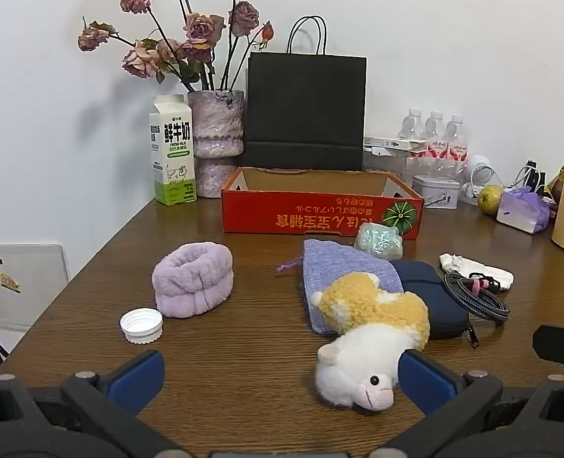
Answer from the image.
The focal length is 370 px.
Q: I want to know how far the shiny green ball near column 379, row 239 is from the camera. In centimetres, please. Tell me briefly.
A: It's roughly 44.6 cm from the lens.
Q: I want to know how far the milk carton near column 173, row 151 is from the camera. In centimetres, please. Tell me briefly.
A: It's roughly 72.4 cm from the lens.
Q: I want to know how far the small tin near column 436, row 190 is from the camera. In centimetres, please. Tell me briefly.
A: It's roughly 78.6 cm from the lens.
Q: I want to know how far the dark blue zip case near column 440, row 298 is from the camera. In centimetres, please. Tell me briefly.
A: It's roughly 35.1 cm from the lens.
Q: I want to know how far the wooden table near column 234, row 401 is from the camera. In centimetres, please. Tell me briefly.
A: It's roughly 24.9 cm from the lens.
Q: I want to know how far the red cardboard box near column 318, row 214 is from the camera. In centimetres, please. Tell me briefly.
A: It's roughly 57.5 cm from the lens.
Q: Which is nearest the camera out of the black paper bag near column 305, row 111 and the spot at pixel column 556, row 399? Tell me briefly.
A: The spot at pixel column 556, row 399 sits closer.
